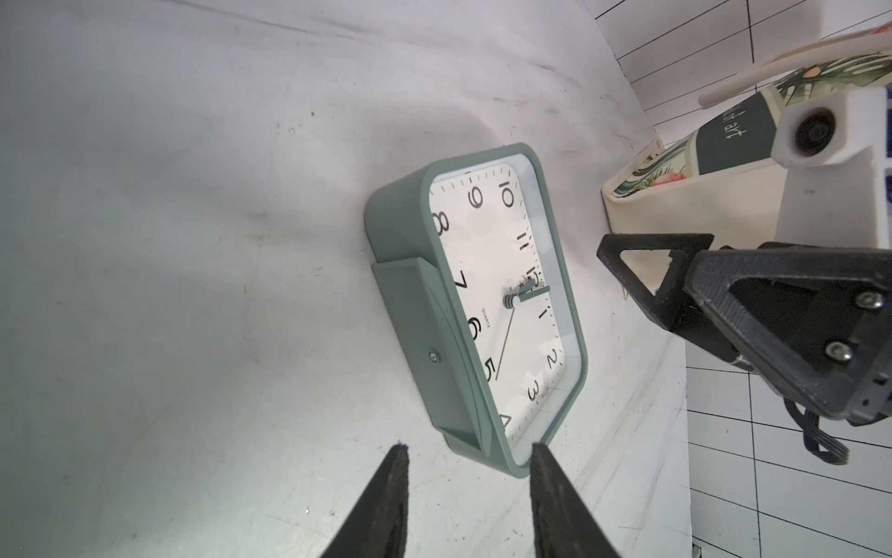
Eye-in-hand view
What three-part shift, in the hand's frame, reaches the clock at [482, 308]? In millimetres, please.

right: 11 mm, up: 5 mm and forward: 72 mm

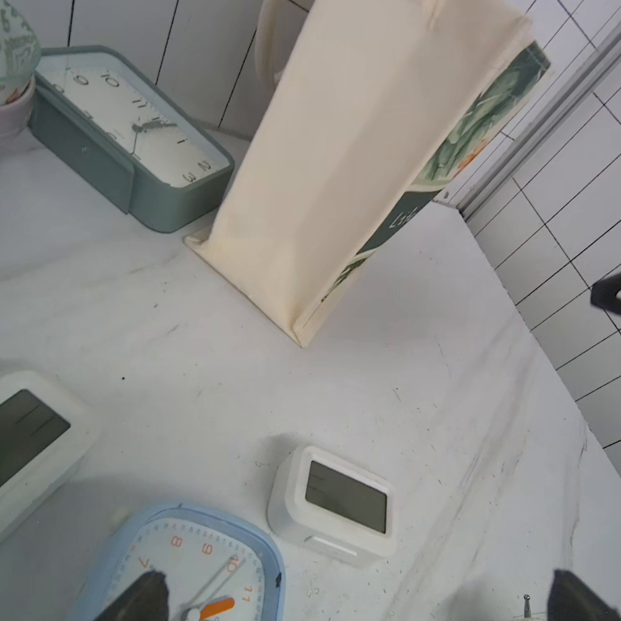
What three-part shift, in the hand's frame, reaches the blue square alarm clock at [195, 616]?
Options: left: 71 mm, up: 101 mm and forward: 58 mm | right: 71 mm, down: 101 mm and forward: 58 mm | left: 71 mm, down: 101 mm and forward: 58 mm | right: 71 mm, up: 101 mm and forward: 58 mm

left: 71 mm, down: 101 mm and forward: 58 mm

